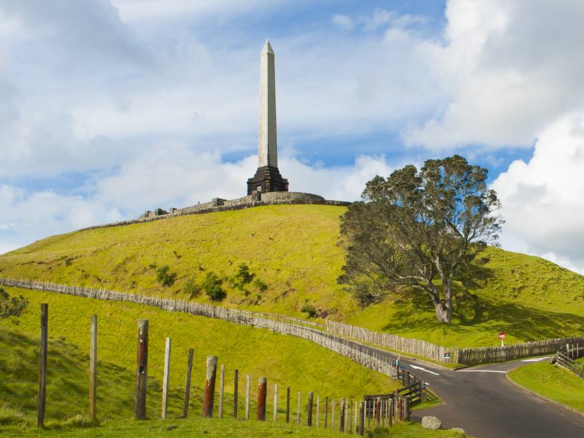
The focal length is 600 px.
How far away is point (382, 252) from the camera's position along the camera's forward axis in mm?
62566

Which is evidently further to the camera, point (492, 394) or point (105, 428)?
point (492, 394)

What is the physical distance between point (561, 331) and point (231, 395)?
40.8 meters

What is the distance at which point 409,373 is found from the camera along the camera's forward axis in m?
34.7

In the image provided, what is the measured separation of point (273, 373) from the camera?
1794 inches

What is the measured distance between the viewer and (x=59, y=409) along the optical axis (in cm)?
2004

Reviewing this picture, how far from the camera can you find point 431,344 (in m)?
47.8

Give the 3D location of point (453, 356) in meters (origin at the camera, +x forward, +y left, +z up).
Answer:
(44.56, -12.53, -10.65)

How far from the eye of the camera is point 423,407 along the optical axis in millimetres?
30426

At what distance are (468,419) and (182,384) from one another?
1832 centimetres

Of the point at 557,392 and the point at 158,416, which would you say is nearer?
the point at 158,416

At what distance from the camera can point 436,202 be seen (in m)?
59.2

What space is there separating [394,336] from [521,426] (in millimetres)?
26001

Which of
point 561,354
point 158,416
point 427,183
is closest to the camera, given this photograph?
point 158,416

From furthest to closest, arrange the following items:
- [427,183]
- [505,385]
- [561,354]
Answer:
[427,183]
[561,354]
[505,385]

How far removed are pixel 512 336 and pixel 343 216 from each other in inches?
926

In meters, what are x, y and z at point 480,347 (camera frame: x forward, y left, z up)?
(48.46, -15.95, -10.92)

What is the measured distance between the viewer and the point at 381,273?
2490 inches

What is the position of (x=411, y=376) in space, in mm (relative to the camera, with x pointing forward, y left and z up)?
(34244, -7052, -9314)

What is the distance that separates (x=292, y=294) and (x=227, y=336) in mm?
22412

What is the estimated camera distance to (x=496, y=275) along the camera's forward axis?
74756 millimetres

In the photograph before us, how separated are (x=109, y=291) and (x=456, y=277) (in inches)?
1595

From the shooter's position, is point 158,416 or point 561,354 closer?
point 158,416
